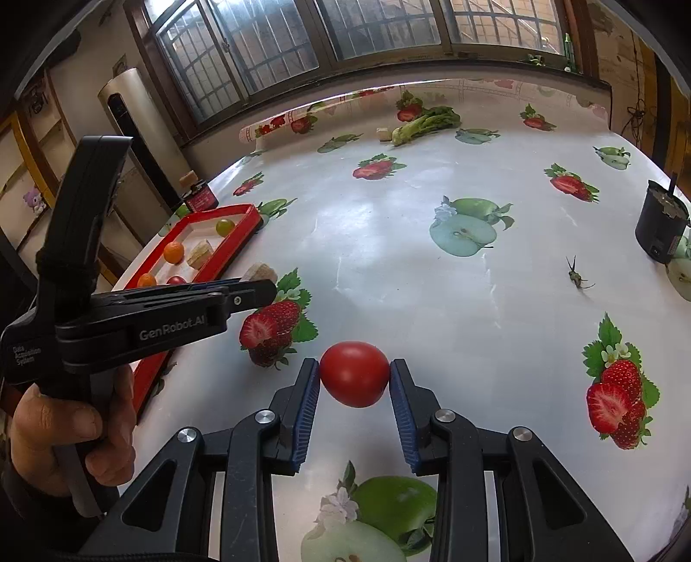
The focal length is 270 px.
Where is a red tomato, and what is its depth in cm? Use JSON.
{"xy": [353, 369], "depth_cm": 11.0}
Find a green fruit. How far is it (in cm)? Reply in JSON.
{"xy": [394, 504], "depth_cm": 10.8}
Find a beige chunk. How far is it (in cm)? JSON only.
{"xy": [258, 272], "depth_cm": 18.5}
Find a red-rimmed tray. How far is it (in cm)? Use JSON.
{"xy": [195, 227], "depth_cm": 39.9}
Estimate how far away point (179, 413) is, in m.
0.178
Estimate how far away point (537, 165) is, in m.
0.257
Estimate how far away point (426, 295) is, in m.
0.187
